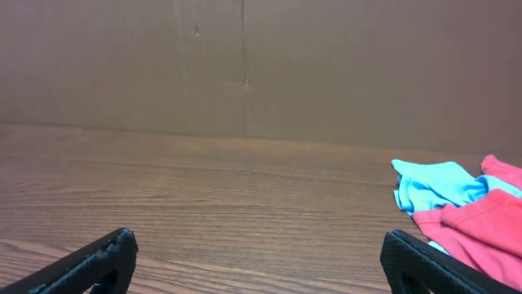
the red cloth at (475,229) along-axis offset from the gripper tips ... 18 cm
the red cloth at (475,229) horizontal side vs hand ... right
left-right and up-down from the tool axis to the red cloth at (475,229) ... right: 26 cm, down: 15 cm
